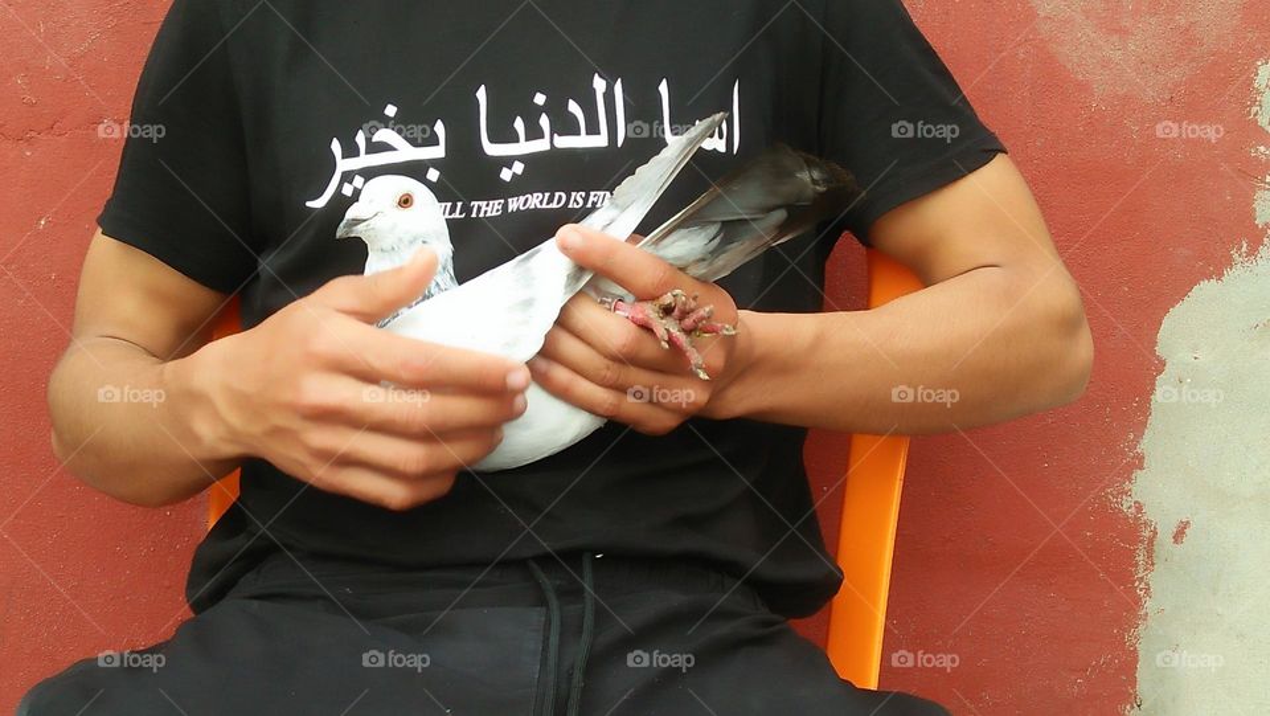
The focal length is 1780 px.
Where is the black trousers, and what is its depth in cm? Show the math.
Position in the image: (475, 647)
Edge pixels: (19, 707), (938, 707)
Size in pixels = 938 - 19 = 919 px
True size ≈ 49.3 cm
Distance = focal length * true size / size in pixels = 1780 * 49.3 / 919 = 95.5 cm
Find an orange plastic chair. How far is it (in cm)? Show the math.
Position in the image: (859, 510)
Edge pixels: (224, 478), (896, 520)
Size in pixels = sqrt((896 - 224)^2 + (520 - 478)^2) = 673 px
True size ≈ 44.1 cm
Distance = focal length * true size / size in pixels = 1780 * 44.1 / 673 = 116.6 cm
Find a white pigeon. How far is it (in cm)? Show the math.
Position in the image: (554, 277)
Edge pixels: (384, 324), (856, 189)
Size in pixels = sqrt((856 - 384)^2 + (324 - 189)^2) = 491 px
True size ≈ 28.0 cm
Distance = focal length * true size / size in pixels = 1780 * 28.0 / 491 = 101.5 cm
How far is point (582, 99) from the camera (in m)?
1.057
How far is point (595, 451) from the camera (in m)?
1.030
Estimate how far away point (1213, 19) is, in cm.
129.0
